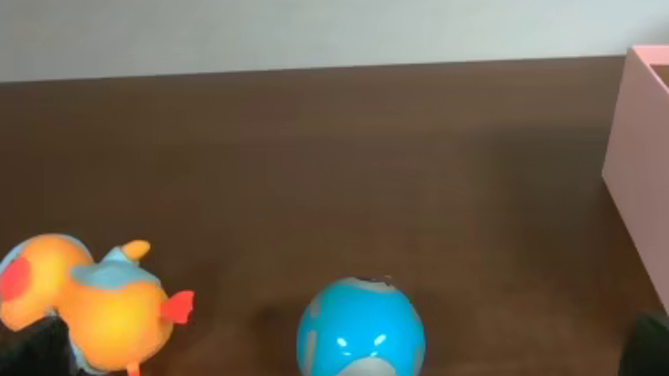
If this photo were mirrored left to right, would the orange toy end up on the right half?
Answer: Yes.
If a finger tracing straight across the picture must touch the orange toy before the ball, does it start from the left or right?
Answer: Left.
